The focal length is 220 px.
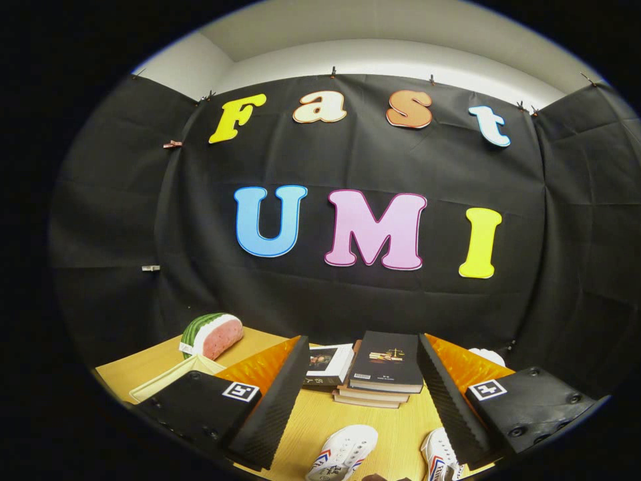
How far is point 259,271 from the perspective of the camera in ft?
2.967

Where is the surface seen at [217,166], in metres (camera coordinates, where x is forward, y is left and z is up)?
(0.980, 0.548, 0.426)

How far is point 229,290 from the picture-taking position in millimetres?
937

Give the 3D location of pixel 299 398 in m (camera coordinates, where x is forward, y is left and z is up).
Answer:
(0.420, 0.084, -0.455)

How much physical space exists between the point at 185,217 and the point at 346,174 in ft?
2.846

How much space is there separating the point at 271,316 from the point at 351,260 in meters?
0.452

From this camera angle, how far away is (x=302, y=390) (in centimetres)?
45.4

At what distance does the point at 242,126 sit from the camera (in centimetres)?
95.4

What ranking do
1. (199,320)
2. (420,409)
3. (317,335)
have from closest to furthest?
(420,409), (199,320), (317,335)

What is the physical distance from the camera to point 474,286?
69.1 cm

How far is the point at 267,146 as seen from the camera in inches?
35.78

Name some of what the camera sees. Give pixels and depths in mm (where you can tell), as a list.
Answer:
- wooden table [135,367]
- toy watermelon slice [211,334]: 564 mm

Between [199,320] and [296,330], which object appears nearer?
[199,320]

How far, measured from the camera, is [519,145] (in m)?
0.609

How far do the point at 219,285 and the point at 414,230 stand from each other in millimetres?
905

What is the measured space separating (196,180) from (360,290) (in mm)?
1044

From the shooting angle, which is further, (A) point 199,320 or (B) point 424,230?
(B) point 424,230

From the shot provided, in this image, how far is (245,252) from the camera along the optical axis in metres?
0.923
